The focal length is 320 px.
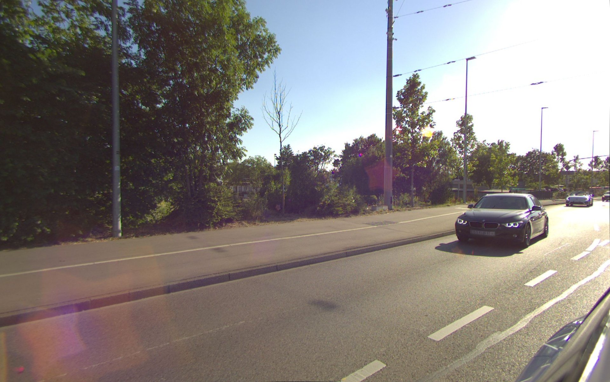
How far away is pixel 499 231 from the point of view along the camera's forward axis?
8473 mm

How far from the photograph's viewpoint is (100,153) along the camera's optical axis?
8371 millimetres

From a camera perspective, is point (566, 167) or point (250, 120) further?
point (566, 167)

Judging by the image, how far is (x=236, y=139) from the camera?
11338 mm

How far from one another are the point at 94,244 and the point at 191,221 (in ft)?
9.66

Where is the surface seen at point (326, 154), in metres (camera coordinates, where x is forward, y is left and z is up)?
(13.88, -1.13, 1.37)

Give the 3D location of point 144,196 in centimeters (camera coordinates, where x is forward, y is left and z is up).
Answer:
(949, 470, -26)

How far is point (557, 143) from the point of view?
2065 inches

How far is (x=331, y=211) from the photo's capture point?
13.8m

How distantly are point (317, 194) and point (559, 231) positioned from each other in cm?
871

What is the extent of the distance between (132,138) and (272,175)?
9.55m

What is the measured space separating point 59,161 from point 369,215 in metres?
11.2

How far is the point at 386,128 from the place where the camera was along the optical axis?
18496 millimetres

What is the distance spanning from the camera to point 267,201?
47.6 feet

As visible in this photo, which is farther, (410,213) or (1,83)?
(410,213)

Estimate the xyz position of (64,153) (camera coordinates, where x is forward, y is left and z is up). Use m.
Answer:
(7.78, 5.81, 0.81)

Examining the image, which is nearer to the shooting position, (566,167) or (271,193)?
(271,193)

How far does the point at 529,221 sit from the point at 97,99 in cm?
1218

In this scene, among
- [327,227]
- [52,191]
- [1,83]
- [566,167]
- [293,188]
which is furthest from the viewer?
[566,167]

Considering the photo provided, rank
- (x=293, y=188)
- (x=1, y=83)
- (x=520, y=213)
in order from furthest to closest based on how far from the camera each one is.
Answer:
(x=293, y=188), (x=520, y=213), (x=1, y=83)

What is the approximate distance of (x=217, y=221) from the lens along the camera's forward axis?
10203 mm

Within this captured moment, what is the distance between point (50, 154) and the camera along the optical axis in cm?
750

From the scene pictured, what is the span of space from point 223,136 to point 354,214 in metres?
6.76
